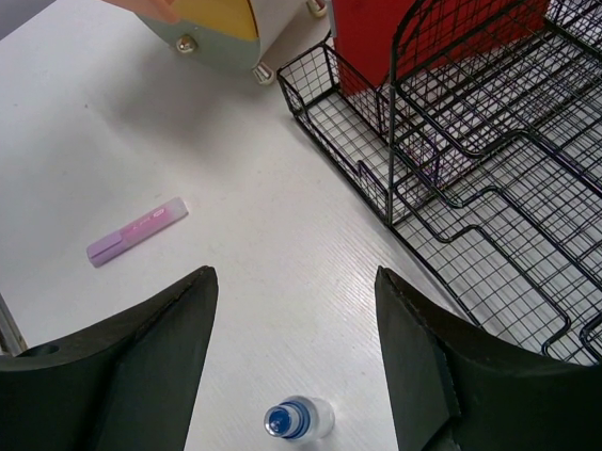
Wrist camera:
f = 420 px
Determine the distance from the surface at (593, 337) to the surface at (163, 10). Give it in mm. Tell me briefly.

Looks like 438mm.

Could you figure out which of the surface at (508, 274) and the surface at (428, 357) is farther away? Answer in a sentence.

The surface at (508, 274) is the more distant one.

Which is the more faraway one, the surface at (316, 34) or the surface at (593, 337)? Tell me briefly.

the surface at (316, 34)

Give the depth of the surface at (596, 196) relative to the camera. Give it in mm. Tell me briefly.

Somewhere near 380mm.

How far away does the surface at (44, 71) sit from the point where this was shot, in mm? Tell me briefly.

Maybe 628mm.

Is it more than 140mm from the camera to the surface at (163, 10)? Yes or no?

yes

